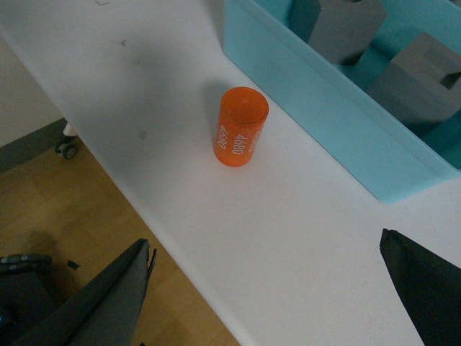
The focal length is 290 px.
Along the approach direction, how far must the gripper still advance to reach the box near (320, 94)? 9 inches.
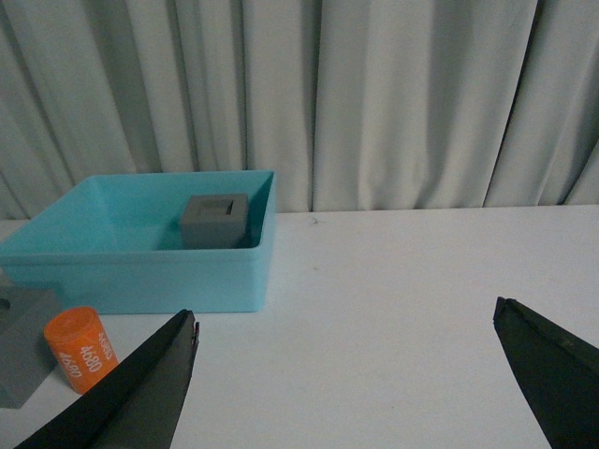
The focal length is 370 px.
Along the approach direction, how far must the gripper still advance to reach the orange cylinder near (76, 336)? 7 inches.
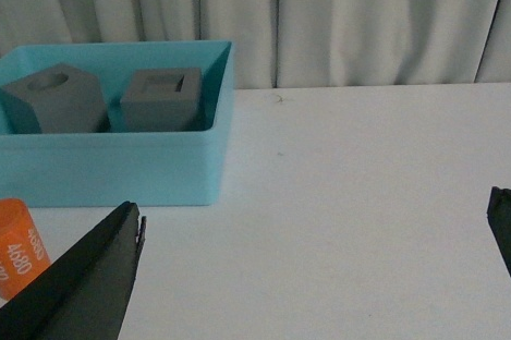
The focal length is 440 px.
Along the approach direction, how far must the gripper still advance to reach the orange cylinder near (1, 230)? 7 inches.
